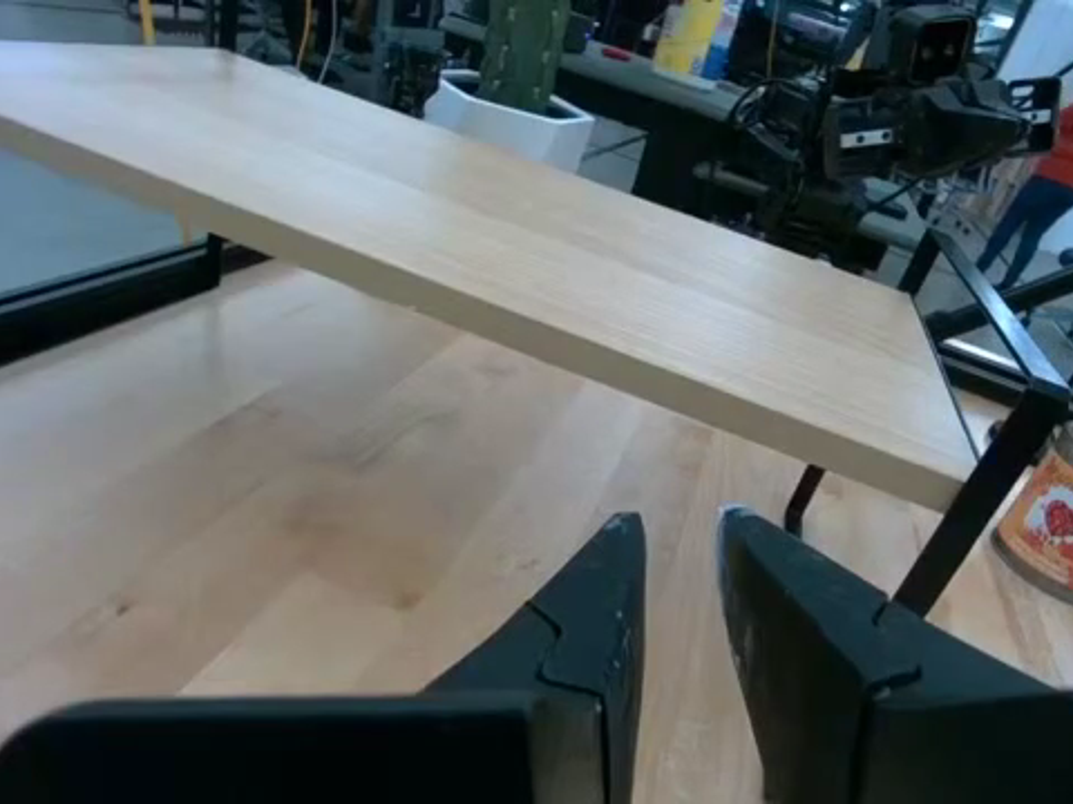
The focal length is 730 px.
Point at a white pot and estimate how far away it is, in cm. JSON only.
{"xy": [542, 137], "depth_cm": 57.6}
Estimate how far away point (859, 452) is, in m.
0.193
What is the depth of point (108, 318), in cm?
40.7
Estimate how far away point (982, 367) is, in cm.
73.4
